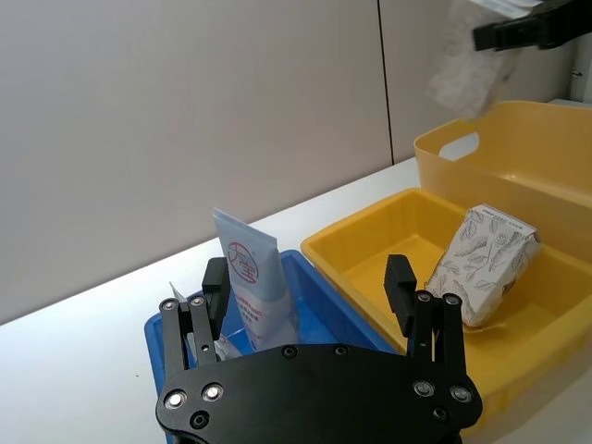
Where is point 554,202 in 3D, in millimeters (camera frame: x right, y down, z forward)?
(255, -21, 353)

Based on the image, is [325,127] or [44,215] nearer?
[44,215]

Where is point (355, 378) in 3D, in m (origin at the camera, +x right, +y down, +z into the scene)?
(0.018, 0.047, 0.110)

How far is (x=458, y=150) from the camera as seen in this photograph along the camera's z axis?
0.706 metres

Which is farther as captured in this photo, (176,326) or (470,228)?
(470,228)

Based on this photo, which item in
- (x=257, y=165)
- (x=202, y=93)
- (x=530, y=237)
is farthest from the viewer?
(x=257, y=165)

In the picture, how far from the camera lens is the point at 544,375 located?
0.316 m

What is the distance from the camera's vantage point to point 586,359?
0.342 m

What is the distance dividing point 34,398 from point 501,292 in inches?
20.90

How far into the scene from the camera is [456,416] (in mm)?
98

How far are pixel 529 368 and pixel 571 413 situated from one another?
0.090 m

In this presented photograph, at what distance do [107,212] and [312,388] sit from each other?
1.772 feet

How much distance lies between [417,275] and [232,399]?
0.391m

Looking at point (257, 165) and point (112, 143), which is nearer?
point (112, 143)

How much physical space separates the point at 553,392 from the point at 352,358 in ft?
1.036

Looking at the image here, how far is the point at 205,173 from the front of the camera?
0.596 metres

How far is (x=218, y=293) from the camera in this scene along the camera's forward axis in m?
0.163

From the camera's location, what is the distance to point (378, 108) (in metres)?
0.672

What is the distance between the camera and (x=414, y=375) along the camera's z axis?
4.35 inches

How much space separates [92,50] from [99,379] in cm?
40.9

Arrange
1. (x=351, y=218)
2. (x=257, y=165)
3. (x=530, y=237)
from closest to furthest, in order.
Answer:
(x=530, y=237) → (x=351, y=218) → (x=257, y=165)

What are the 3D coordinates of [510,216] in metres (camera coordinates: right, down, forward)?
(0.205, -0.006, 0.345)

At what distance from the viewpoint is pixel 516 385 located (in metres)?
0.275
